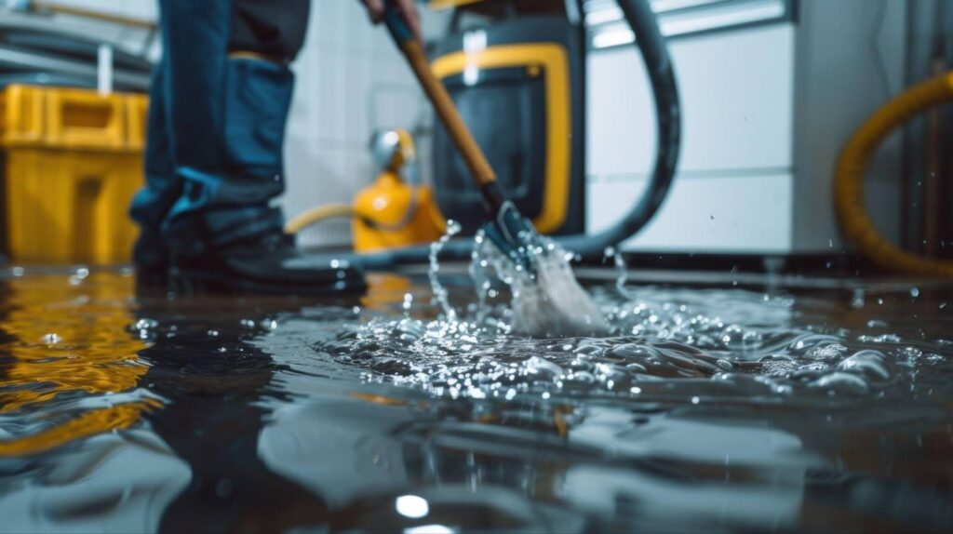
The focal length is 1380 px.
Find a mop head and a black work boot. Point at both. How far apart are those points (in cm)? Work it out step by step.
Mop head: at (541, 287), depth ≈ 160.4 cm
Black work boot: at (262, 271), depth ≈ 199.3 cm
Gap in the image plane ≈ 38.4 cm
Depth gap = 199.3 − 160.4 = 38.9 cm
Straight-line distance = √(gap in the image plane² + depth gap²) = √(38.4² + 38.9²) = 54.7 cm
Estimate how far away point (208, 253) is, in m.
2.00
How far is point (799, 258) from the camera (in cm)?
271.2
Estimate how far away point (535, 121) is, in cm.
290.1
